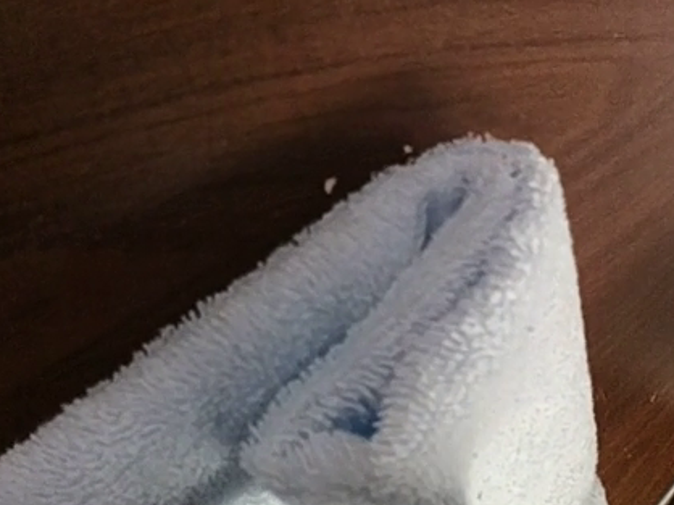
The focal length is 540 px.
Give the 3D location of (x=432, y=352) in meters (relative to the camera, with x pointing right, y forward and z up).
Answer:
(0.015, 0.081, -0.015)

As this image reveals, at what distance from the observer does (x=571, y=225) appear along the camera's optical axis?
0.161 metres

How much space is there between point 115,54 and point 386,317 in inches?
2.51

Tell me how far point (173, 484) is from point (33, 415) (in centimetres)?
3.1

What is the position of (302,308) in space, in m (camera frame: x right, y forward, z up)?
(-0.006, 0.093, -0.010)

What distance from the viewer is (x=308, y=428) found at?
0.261 ft

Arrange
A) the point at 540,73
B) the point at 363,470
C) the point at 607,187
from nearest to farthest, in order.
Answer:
the point at 363,470 → the point at 540,73 → the point at 607,187

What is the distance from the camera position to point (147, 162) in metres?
0.090

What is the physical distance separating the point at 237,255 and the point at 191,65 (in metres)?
0.037

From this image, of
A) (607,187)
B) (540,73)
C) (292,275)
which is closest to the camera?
(292,275)

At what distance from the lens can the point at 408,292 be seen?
8.9cm

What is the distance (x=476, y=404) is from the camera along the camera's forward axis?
0.084 meters

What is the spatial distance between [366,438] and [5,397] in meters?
0.065

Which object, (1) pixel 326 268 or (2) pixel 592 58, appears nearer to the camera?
(1) pixel 326 268

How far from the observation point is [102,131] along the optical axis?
0.278ft

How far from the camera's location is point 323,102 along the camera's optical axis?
106mm

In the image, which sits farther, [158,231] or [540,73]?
[540,73]

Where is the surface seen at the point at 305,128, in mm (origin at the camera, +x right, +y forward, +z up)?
(-6, 105, 25)

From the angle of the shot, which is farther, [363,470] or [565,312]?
[565,312]

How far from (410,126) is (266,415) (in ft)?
0.229

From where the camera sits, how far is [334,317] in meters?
0.095

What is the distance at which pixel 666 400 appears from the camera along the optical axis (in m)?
0.250

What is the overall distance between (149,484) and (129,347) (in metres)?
0.027
